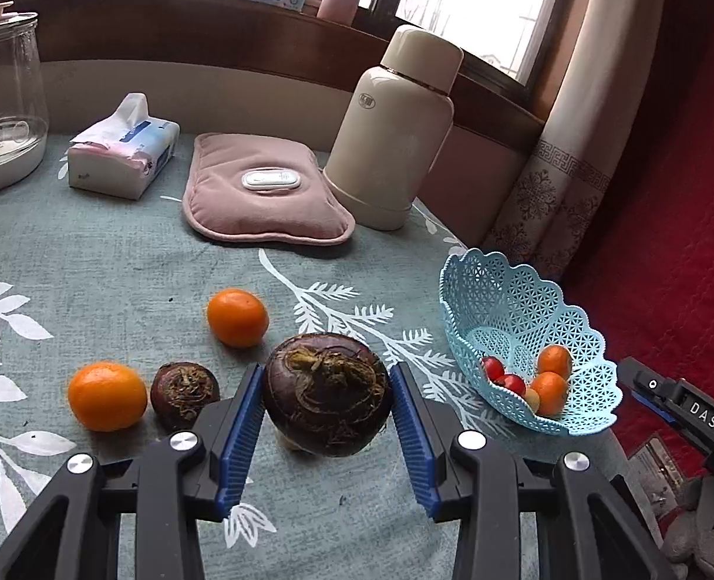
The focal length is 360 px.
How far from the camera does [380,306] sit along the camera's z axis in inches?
12.72

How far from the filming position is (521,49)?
0.802m

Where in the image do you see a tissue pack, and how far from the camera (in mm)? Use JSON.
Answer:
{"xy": [121, 150], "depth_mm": 278}

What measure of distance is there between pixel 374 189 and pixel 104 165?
302 millimetres

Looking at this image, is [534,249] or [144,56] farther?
[534,249]

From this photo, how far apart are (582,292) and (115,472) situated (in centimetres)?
117.4

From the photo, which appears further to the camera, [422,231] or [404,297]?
[422,231]

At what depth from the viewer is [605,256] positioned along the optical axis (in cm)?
90.2

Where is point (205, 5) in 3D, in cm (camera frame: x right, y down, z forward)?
(-21.0, -41.3, 36.8)

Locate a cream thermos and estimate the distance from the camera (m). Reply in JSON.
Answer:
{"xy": [399, 126], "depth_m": 0.369}

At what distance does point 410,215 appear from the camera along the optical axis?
20.19 inches

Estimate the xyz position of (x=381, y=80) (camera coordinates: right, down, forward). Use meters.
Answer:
(0.031, -0.229, 0.350)

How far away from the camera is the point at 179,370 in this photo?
0.585 ft

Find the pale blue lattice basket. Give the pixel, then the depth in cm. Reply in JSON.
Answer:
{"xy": [508, 313], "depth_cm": 37.5}

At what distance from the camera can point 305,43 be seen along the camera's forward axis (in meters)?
0.481

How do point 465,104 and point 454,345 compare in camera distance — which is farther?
point 465,104

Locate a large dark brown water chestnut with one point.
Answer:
(329, 393)

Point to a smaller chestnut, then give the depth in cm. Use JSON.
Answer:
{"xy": [185, 388], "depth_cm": 17.3}

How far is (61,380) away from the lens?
0.156m

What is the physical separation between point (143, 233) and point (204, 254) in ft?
0.194

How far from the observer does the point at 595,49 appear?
0.619m

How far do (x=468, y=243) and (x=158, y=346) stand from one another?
977 millimetres
